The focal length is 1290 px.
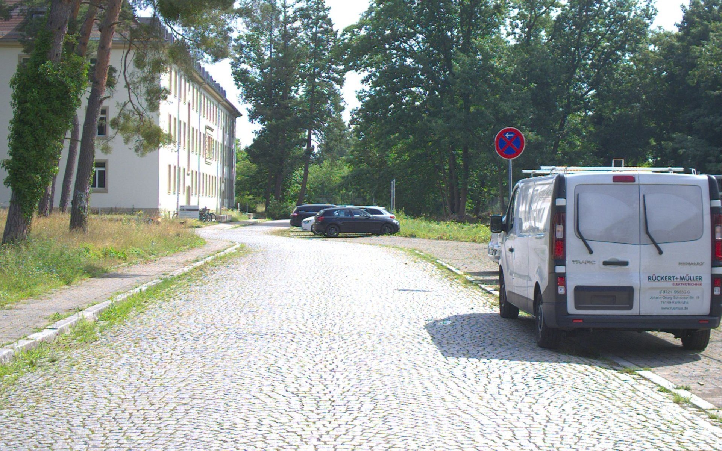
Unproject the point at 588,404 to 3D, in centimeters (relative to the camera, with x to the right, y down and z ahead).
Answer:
(173, 138, 971)

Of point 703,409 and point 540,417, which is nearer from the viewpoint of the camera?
point 540,417

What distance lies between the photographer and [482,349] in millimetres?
13007

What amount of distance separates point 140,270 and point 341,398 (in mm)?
16558

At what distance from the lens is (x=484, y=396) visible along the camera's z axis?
9876 millimetres

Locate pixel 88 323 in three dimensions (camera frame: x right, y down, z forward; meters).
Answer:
(-3.31, 1.25, 15.77)

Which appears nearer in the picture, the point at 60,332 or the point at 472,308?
the point at 60,332

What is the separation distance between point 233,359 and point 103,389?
199 centimetres

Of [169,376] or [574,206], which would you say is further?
[574,206]

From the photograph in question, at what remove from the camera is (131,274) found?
24.3 metres

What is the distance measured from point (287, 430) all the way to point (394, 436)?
2.28 ft

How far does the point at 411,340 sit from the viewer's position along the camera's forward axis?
45.0ft

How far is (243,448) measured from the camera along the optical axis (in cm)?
771

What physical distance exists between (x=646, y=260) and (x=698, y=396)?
294 cm

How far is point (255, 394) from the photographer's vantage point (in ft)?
32.2

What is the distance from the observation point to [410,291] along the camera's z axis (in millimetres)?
20960

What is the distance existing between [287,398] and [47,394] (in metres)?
1.88

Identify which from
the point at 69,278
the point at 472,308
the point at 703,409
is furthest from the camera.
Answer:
the point at 69,278

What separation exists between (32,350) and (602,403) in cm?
603

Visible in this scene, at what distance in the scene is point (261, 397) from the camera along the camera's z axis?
9.62m

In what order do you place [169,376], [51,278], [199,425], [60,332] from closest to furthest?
[199,425], [169,376], [60,332], [51,278]

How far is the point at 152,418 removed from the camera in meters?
8.71

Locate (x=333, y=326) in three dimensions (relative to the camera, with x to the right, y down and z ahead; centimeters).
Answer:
(-29, 123, 1506)
